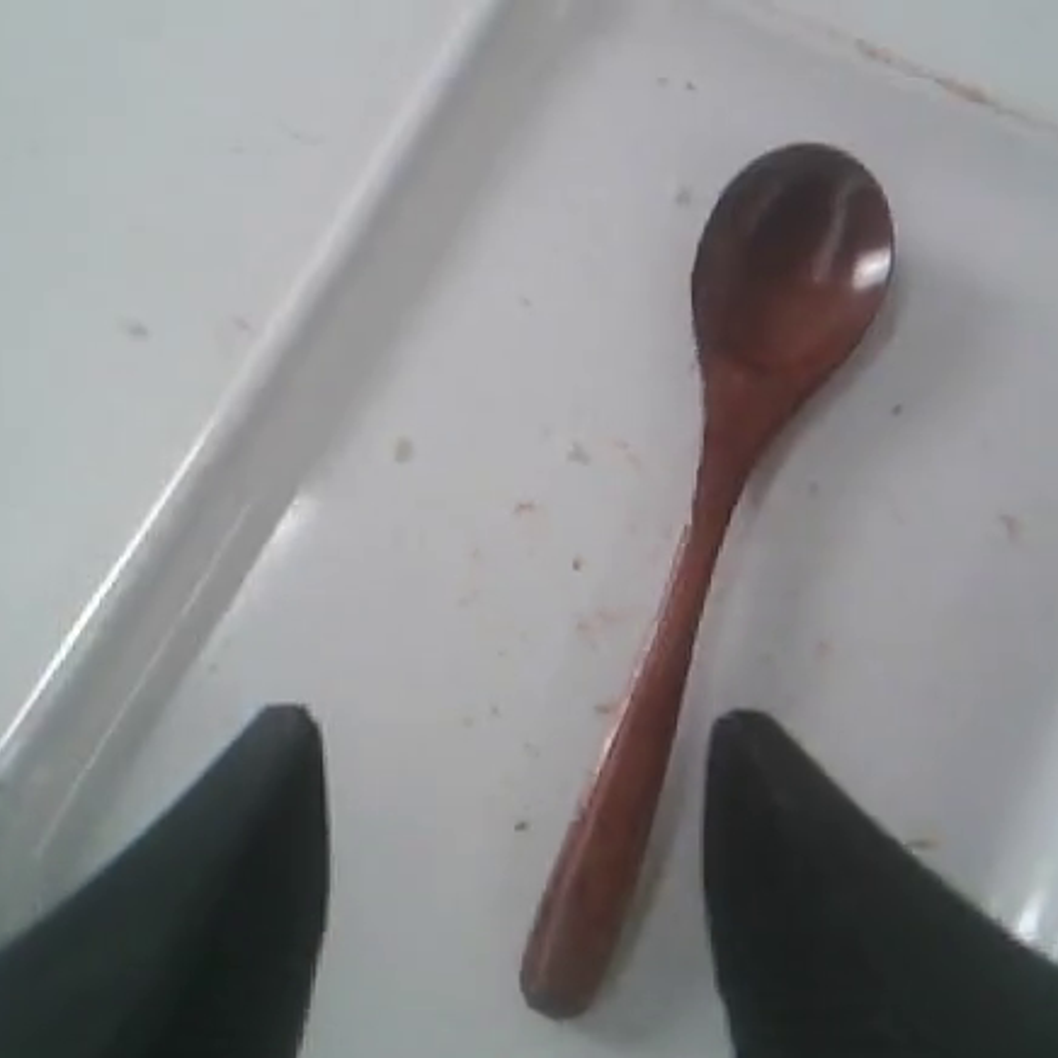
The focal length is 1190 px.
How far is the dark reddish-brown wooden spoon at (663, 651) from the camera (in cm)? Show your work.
Physical span ≈ 18.4 cm
Endpoints: (543, 1013), (831, 150)
Span in the image = √((831 − 543)² + (1013 − 150)²) = 910 px
Depth = focal length × physical span / span in the image = 1190 × 18.4 / 910 = 24.1 cm
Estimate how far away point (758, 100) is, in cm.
28.3
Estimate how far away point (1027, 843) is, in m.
0.229
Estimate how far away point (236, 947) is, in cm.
9.1
